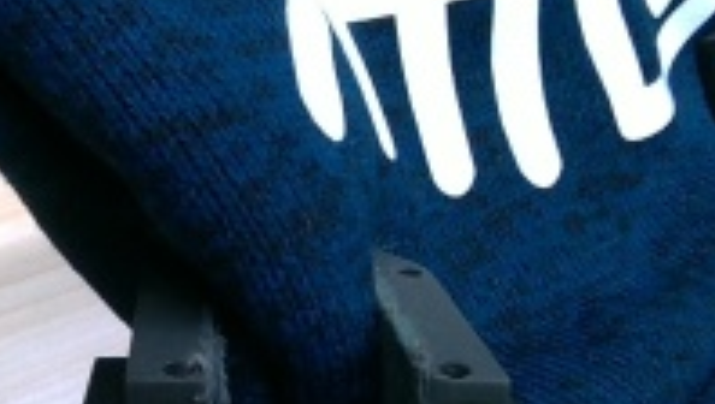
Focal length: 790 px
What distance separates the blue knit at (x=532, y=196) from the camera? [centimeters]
13.5
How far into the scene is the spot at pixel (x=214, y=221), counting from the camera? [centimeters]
8.0
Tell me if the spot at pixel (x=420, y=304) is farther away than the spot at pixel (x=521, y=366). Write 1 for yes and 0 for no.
0
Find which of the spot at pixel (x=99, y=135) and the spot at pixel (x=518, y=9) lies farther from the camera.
spot at pixel (x=518, y=9)
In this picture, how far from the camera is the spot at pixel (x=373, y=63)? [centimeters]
10.8
